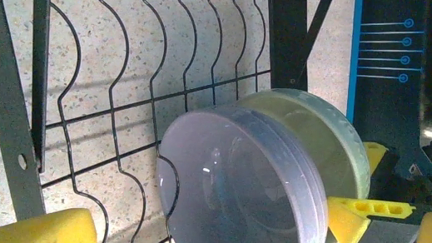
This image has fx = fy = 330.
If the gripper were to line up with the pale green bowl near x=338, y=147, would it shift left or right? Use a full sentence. To center on the pale green bowl near x=338, y=147, the arm must translate right.
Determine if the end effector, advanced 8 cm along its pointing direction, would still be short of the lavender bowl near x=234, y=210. yes
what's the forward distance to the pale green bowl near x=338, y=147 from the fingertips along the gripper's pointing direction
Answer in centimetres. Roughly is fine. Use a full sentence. Along the gripper's pointing direction, the pale green bowl near x=338, y=147 lies ahead of the fingertips by 15 cm.
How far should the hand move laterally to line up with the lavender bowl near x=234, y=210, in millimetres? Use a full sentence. To line the gripper up with the lavender bowl near x=234, y=210, it needs to move 19 mm left.
